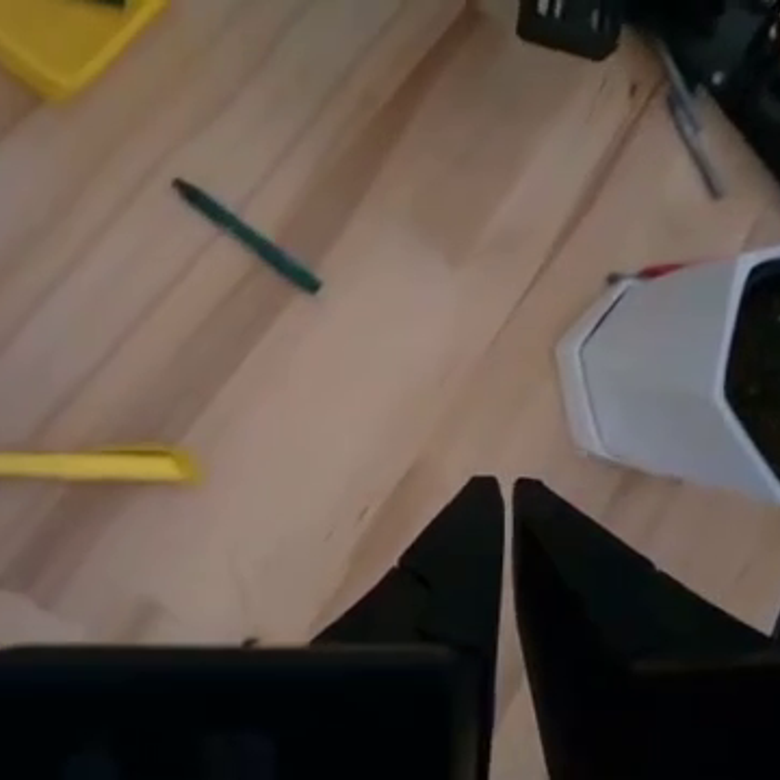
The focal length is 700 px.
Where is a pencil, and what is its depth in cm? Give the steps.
Pixel: (204, 204)
Endpoints: (174, 181), (317, 289)
Span in the image = sqrt((317 - 174)**2 + (289 - 181)**2) = 179 px
Physical span ~ 8.8 cm
Distance from the camera = focal length * physical span / span in the image = 700 * 8.8 / 179 = 34.4 cm
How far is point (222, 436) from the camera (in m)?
0.35
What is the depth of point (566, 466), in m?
0.46
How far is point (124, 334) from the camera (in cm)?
33.3
